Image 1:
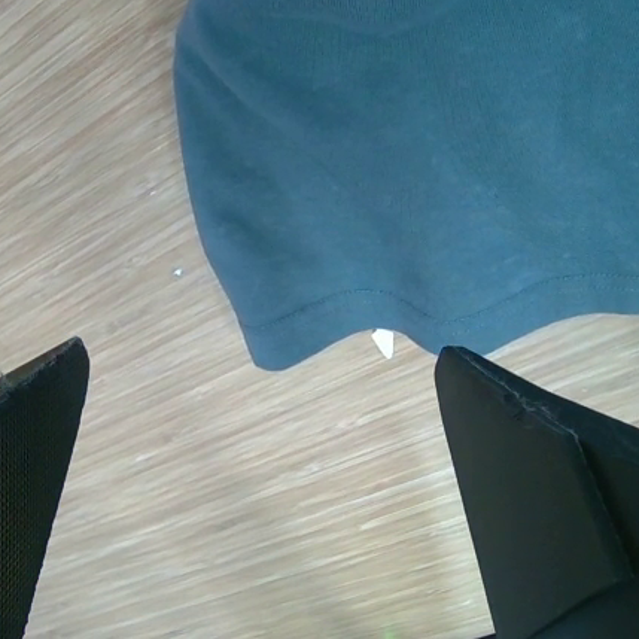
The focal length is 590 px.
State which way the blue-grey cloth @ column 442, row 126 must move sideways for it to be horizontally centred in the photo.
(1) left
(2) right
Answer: 1
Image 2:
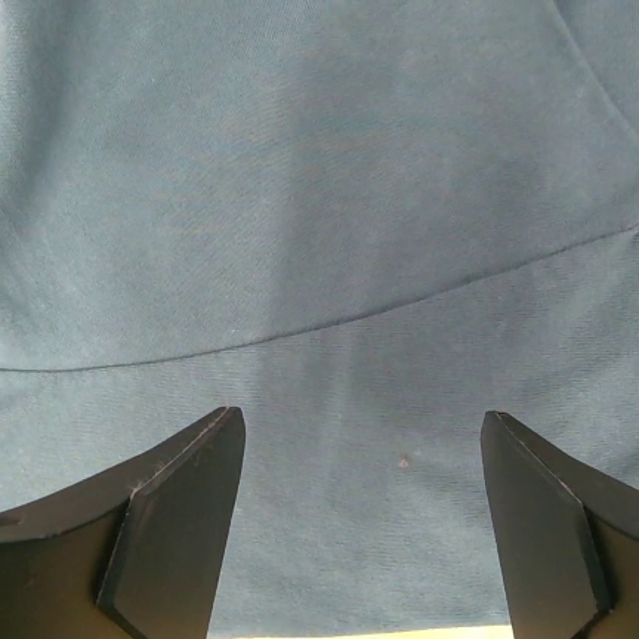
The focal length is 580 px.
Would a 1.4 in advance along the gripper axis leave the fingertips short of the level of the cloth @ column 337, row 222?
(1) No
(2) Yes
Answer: 2
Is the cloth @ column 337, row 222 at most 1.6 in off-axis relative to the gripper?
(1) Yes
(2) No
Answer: 1
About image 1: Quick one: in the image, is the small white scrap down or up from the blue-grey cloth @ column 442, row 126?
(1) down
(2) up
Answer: 1
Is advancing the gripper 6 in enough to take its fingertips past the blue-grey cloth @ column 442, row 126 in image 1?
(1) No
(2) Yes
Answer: 2
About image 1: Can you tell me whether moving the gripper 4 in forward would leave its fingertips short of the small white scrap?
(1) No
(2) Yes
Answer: 1
